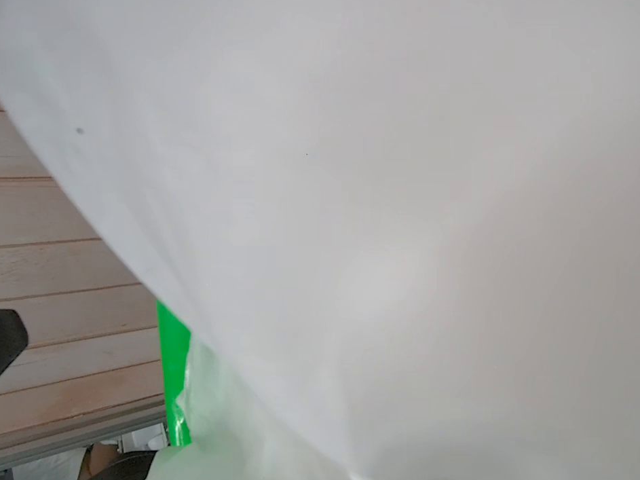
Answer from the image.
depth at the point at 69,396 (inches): 26.1
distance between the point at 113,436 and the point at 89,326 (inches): 6.3
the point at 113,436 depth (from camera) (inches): 26.8
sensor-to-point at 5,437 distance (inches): 25.4
